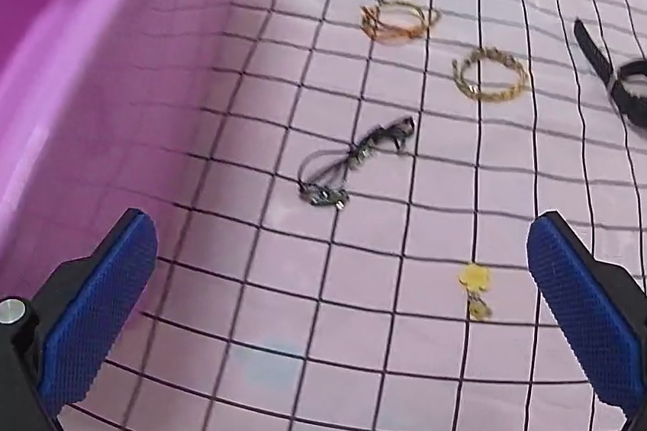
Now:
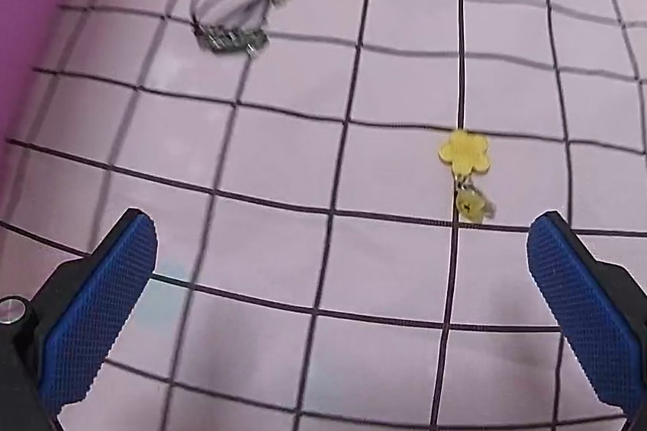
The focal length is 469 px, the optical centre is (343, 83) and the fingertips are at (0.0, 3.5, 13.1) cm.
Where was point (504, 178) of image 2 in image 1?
[499, 293]
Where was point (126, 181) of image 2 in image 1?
[256, 292]
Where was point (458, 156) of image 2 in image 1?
[471, 280]
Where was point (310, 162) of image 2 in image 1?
[379, 282]
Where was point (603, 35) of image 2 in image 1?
[572, 192]
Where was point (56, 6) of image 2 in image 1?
[183, 152]
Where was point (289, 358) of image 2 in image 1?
[368, 399]
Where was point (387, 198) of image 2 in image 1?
[427, 305]
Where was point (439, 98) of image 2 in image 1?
[460, 241]
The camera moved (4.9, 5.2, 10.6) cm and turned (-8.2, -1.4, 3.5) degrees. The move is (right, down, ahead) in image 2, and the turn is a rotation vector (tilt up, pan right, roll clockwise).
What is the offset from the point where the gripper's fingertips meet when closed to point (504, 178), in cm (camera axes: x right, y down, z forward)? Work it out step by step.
Match in image 1: (499, 293)
Lens distortion: too large to triangulate
Estimated depth ≈ 17.8 cm
Right of the camera ≈ 6.5 cm
Down from the camera ≈ 3.8 cm
Offset = (right, down, depth) - fingertips = (6.5, 3.8, 17.8) - (0.0, 3.5, 13.1) = (6.5, 0.3, 4.7) cm
Is that point where the fingertips would close? no
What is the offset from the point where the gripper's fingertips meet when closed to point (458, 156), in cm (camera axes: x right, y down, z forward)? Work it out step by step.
Match in image 1: (471, 280)
Lens distortion: too large to triangulate
Estimated depth ≈ 18.2 cm
Right of the camera ≈ 4.6 cm
Down from the camera ≈ 3.0 cm
Offset = (right, down, depth) - fingertips = (4.6, 3.0, 18.2) - (0.0, 3.5, 13.1) = (4.6, -0.5, 5.1) cm
Is that point where the fingertips would close? no
